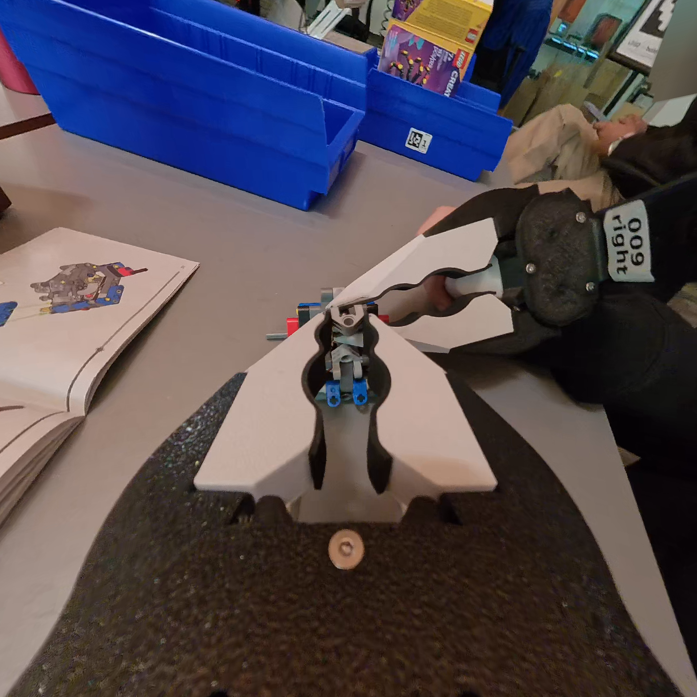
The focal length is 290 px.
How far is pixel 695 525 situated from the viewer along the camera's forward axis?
0.611 feet

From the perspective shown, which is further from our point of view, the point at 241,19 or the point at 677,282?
the point at 241,19

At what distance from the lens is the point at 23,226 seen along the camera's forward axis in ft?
0.71

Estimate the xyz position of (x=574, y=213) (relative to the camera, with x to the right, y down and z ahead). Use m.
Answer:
(0.127, -0.076, 0.164)

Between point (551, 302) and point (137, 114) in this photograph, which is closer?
point (551, 302)

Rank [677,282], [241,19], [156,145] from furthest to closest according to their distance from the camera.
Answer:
1. [241,19]
2. [156,145]
3. [677,282]

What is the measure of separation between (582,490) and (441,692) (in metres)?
0.22

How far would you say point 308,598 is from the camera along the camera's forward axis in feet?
0.15

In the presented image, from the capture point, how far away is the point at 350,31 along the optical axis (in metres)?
2.76

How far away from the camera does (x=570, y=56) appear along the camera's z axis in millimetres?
3653

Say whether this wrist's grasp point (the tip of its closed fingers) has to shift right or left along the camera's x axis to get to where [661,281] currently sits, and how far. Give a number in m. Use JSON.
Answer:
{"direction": "right", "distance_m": 0.147}

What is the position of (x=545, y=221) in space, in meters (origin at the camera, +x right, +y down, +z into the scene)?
(0.108, -0.070, 0.161)

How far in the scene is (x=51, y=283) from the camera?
0.18 metres

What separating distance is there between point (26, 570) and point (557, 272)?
11.15 inches

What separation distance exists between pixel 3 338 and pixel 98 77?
25.2 centimetres

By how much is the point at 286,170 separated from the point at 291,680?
0.33 metres

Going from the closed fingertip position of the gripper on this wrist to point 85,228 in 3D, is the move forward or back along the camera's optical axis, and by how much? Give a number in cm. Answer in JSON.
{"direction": "forward", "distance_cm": 7.7}

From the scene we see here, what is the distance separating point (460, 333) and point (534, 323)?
0.05 m

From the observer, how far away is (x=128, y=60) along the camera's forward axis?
0.773ft

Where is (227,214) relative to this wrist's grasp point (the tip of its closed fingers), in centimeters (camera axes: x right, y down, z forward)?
(-11.6, -11.4, 12.9)

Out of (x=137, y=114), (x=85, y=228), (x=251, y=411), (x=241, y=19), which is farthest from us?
(x=241, y=19)

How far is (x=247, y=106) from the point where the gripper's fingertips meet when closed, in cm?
22.4

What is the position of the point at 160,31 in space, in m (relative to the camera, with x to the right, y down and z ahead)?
(-0.240, -0.404, 0.373)

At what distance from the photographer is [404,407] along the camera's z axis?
0.274 ft

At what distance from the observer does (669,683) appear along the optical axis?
0.04m

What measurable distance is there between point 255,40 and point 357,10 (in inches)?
150.94

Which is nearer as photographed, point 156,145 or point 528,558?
point 528,558
